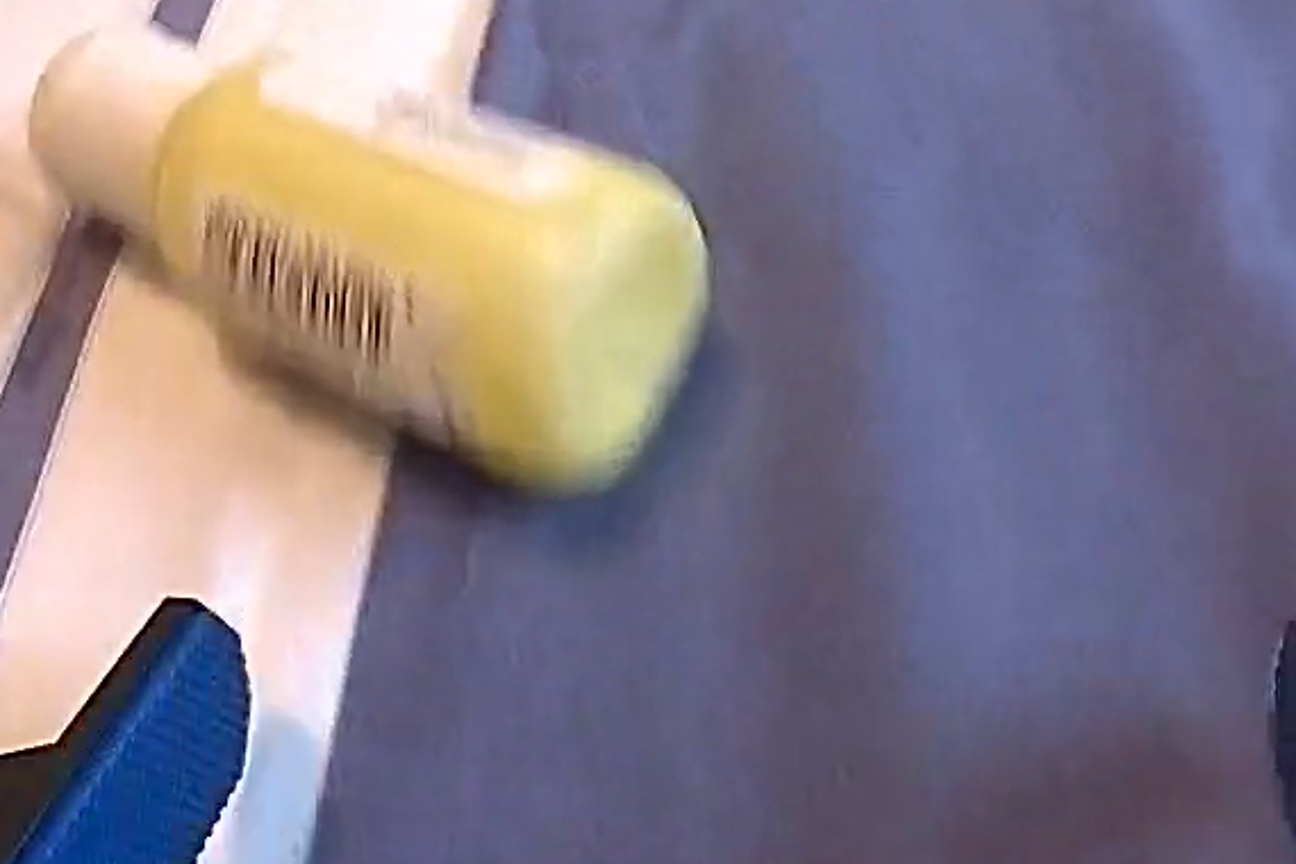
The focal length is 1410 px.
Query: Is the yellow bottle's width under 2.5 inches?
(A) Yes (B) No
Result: A
